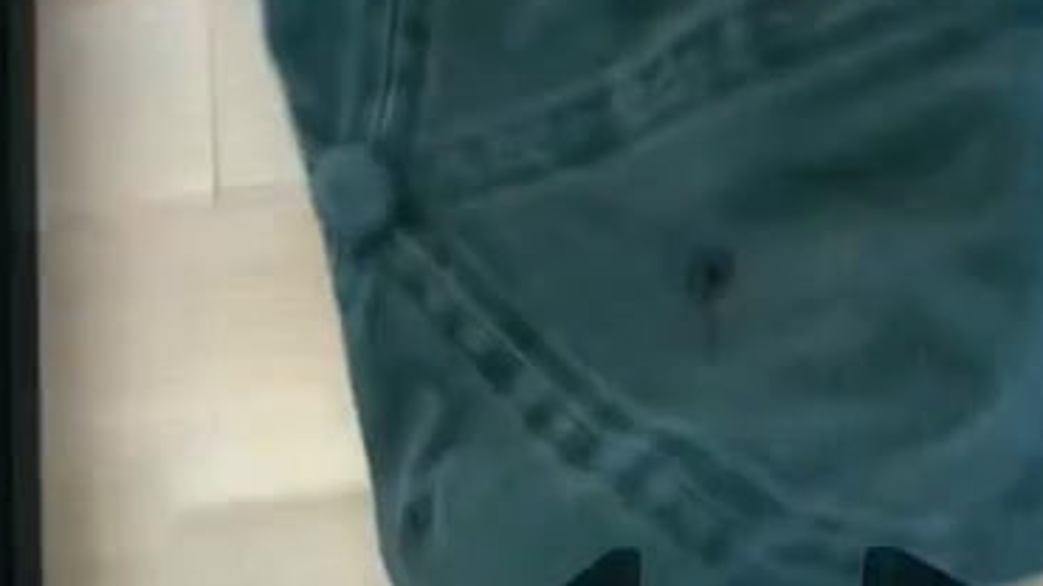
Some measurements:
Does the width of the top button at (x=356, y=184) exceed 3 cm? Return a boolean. false
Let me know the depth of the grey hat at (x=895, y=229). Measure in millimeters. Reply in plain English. The estimated depth of the grey hat at (x=895, y=229) from the camera is 148 mm.
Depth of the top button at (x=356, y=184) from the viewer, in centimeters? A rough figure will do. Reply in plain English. From where the picture was taken, the top button at (x=356, y=184) is about 17 cm away.
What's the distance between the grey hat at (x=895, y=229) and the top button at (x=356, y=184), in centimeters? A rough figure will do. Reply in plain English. Going straight from the grey hat at (x=895, y=229) to the top button at (x=356, y=184) covers 10 cm.
